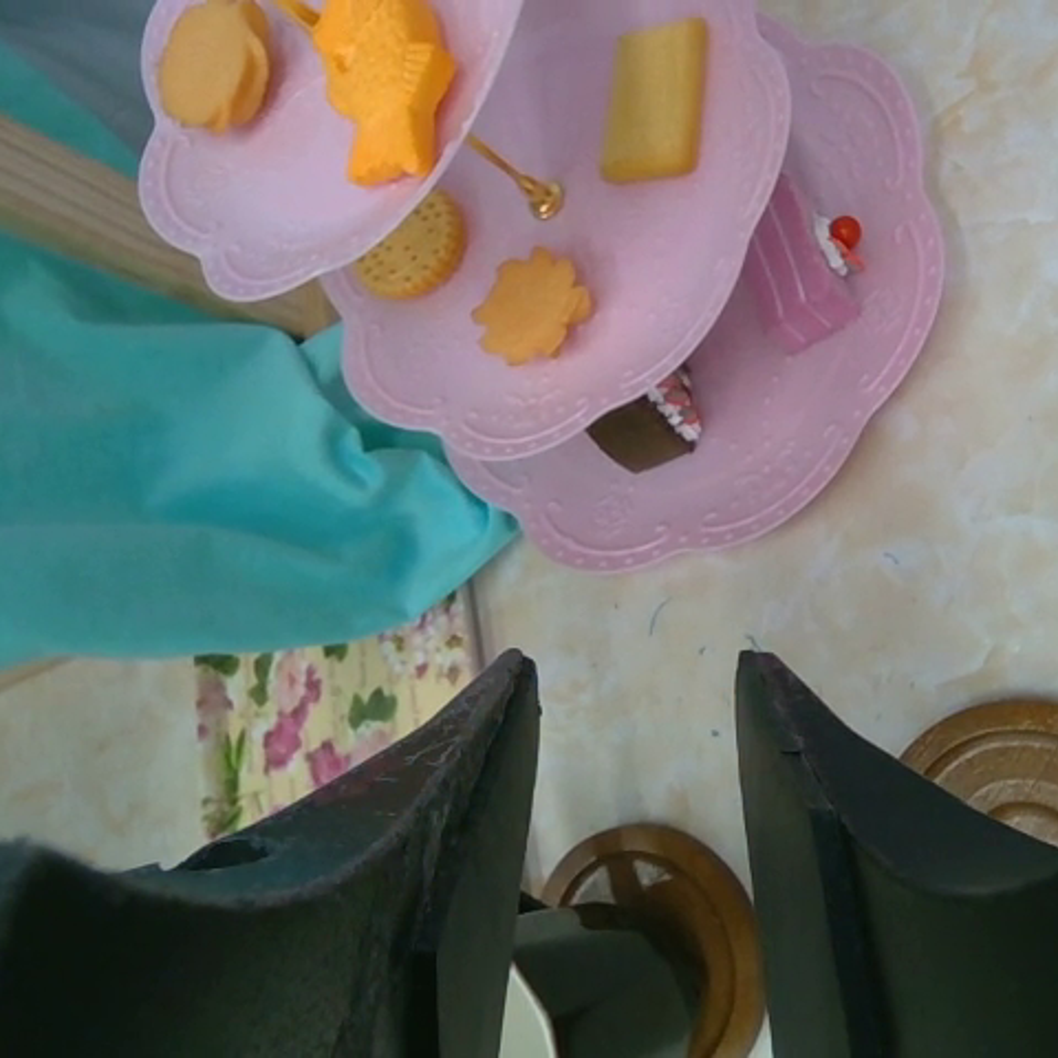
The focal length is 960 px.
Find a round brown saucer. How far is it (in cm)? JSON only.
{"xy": [1026, 754], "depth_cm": 32.7}
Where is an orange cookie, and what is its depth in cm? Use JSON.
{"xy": [538, 303], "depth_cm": 33.4}
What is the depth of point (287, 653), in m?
0.543
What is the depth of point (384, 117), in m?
0.238
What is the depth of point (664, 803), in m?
0.407
